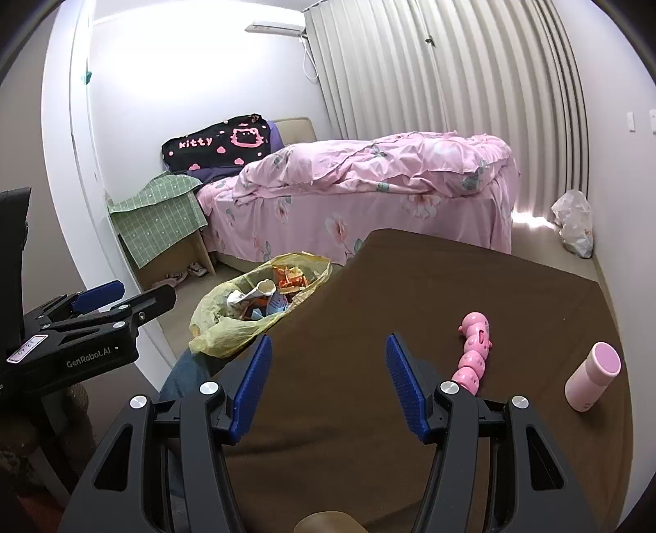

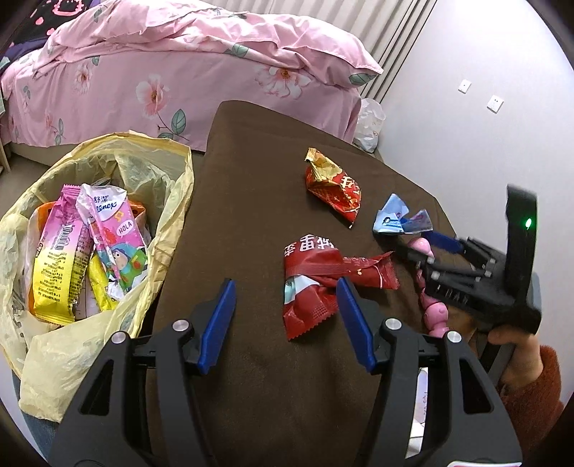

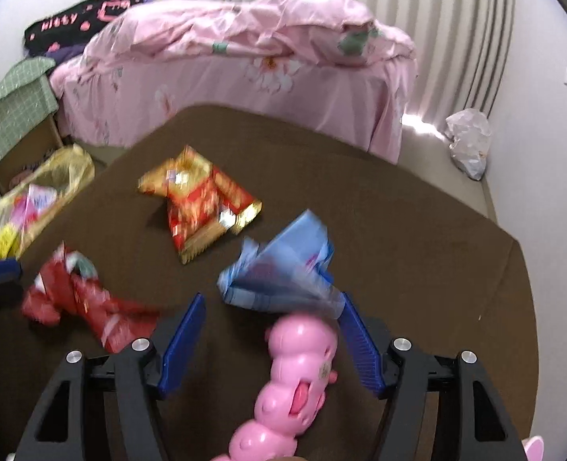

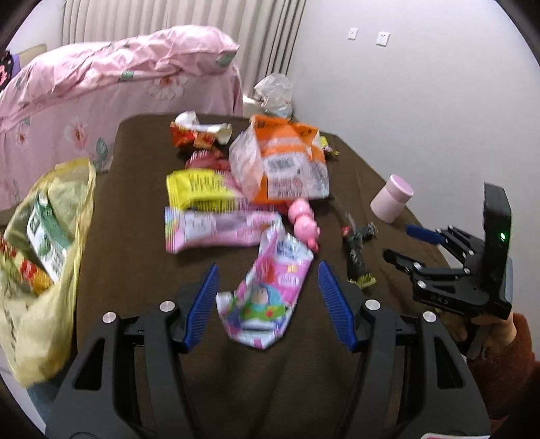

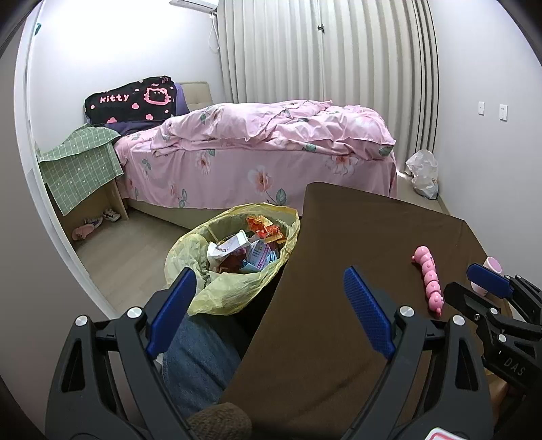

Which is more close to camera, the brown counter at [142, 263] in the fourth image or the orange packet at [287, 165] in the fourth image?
Going with the brown counter.
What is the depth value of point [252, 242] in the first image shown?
The camera is 1.311 m from point [252, 242] in the first image shown.
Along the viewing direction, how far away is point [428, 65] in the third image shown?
1.337 m or so.
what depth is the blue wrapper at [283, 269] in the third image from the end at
About 0.104 m.
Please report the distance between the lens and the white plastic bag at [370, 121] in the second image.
Depth: 1.565 m.
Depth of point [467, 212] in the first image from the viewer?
Depth: 0.522 m.
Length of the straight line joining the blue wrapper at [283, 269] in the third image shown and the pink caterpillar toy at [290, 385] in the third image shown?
I'd say 0.052 m.
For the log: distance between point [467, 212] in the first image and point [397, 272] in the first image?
Best guess: 0.270 m.
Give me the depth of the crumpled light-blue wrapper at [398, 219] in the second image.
Looks like 0.234 m.
